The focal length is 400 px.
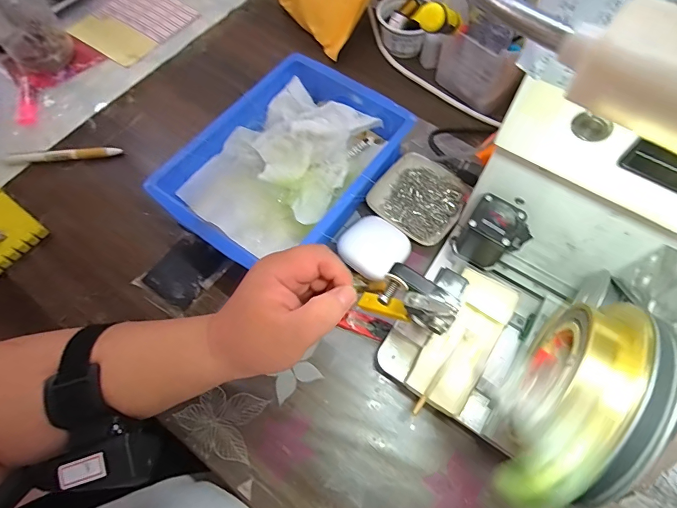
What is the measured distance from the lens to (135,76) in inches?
22.59

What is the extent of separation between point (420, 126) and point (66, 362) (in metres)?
0.438

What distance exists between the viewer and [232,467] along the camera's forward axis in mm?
366

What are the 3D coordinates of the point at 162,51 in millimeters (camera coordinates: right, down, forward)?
(-261, -304, 593)

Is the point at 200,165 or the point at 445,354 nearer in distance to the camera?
the point at 445,354

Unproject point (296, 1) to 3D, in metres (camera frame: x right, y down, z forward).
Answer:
(-0.059, -0.370, 0.567)

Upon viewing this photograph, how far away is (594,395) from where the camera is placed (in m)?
0.195

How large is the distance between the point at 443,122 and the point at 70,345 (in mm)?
482

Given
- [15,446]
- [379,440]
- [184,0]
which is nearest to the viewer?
[15,446]

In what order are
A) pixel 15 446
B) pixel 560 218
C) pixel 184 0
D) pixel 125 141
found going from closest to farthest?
pixel 15 446 → pixel 560 218 → pixel 125 141 → pixel 184 0

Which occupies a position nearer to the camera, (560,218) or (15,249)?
(560,218)

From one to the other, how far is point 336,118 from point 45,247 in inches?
14.18

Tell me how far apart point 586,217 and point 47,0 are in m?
0.760

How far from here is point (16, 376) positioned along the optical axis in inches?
11.38

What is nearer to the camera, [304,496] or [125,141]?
[304,496]

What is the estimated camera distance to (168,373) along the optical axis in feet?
0.955

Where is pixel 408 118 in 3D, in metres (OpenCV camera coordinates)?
(0.077, -0.148, 0.424)

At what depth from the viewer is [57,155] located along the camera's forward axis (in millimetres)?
509

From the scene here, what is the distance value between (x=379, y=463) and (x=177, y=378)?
0.192 m

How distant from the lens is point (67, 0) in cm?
61.2

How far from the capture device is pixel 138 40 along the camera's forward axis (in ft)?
1.941

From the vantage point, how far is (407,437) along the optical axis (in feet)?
1.222

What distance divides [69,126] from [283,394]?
0.457m
